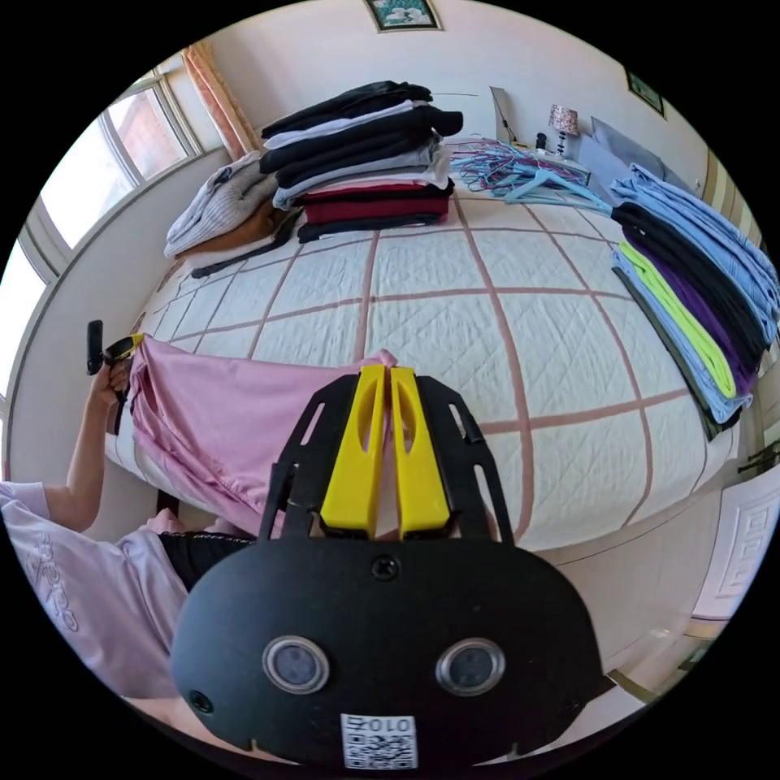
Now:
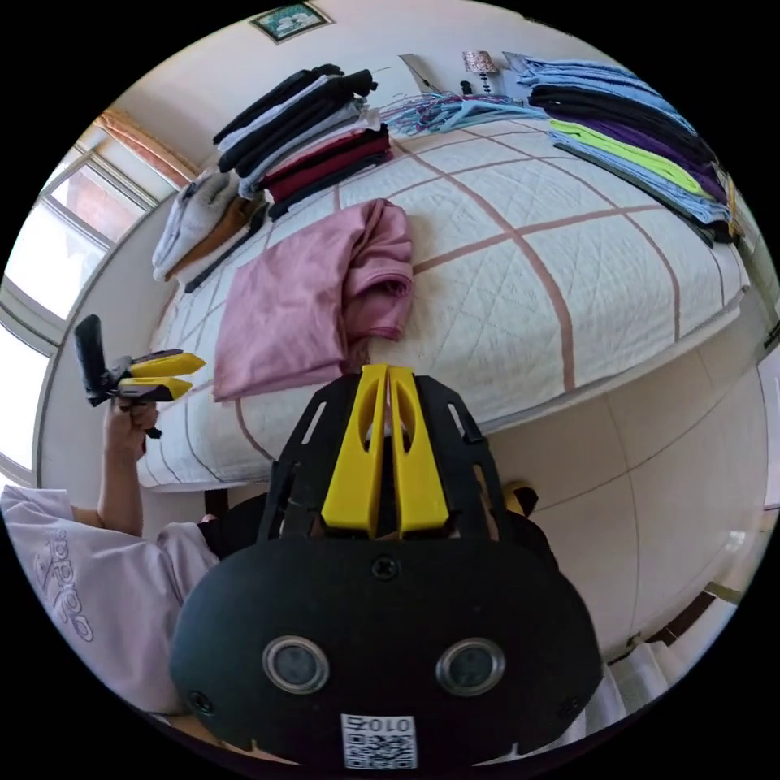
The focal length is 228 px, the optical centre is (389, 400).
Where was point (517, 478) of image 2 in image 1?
hidden
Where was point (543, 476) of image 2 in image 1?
hidden
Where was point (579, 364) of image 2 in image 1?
[522, 544]
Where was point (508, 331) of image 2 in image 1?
hidden
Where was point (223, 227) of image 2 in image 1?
[248, 229]
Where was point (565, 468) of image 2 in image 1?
hidden
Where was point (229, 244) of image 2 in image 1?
[249, 248]
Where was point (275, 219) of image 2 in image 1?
[302, 242]
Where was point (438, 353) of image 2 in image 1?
hidden
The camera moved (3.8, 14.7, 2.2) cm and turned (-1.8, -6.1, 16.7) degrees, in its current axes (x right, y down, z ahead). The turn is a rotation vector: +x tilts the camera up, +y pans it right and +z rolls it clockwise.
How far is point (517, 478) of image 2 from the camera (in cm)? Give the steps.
In image 1: hidden, so can't triangulate
Depth by eye ≈ 63.4 cm
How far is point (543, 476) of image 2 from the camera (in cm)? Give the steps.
In image 1: hidden, so can't triangulate
Depth by eye ≈ 60.3 cm
